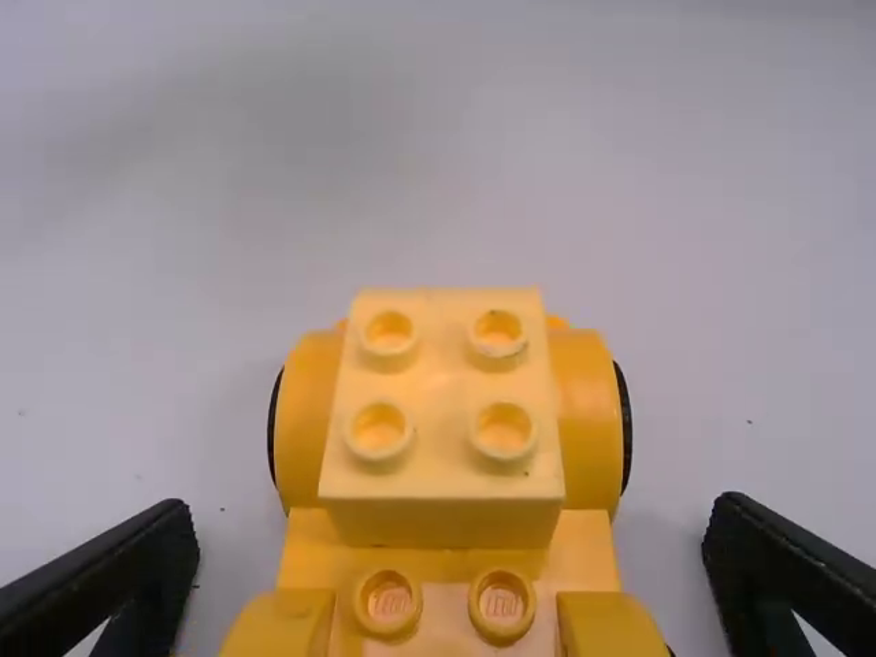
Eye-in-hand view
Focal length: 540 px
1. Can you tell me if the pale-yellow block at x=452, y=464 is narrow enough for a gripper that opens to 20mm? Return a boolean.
False
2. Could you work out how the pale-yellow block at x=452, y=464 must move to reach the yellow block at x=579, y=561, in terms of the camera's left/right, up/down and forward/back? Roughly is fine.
19mm to the right, then 17mm down, then 9mm forward.
